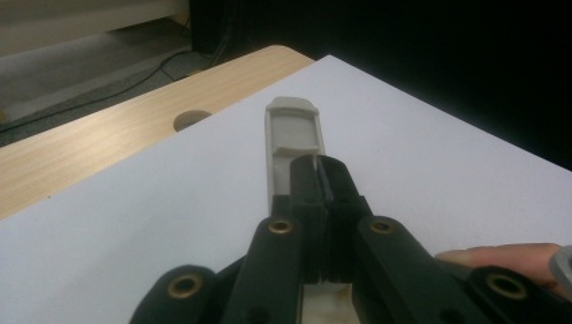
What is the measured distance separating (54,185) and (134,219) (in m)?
0.099

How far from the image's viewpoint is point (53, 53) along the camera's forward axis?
4.932 ft

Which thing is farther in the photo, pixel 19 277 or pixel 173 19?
pixel 173 19

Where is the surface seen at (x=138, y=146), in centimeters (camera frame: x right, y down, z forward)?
(-15.4, -1.7, 30.5)

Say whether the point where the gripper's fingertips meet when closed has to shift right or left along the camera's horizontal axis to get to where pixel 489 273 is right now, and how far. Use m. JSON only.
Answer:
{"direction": "right", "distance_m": 0.033}

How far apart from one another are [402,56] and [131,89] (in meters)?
1.266

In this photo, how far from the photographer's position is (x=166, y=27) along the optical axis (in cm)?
188.1

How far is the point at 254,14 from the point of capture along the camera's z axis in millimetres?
1071

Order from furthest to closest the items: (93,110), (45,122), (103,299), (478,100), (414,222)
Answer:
(93,110), (45,122), (478,100), (414,222), (103,299)

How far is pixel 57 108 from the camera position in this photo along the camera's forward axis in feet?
4.087

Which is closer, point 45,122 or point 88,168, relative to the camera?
point 88,168

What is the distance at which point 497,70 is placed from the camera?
581 millimetres

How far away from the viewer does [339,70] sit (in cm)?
43.8

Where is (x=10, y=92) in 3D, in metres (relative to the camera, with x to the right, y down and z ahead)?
(-1.195, -0.302, 1.260)

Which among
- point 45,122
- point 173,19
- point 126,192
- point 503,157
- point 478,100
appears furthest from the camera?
point 173,19

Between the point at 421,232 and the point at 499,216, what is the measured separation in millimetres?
94

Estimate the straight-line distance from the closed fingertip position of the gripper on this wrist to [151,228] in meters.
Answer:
0.160

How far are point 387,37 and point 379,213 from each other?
1.831ft

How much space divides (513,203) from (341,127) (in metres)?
0.192

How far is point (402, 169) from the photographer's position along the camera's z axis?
0.310 m

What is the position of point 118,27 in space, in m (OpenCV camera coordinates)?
(-0.769, -0.616, 1.329)

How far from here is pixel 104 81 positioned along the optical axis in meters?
1.422

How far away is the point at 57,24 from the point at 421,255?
153.2 cm

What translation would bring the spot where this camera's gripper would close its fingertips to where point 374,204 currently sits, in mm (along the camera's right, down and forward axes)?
(72, 31, 156)

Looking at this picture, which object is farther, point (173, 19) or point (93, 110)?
point (173, 19)

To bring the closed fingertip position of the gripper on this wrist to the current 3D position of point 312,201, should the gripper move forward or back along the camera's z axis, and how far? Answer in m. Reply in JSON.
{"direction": "back", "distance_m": 0.026}

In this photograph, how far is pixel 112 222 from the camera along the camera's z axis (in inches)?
8.64
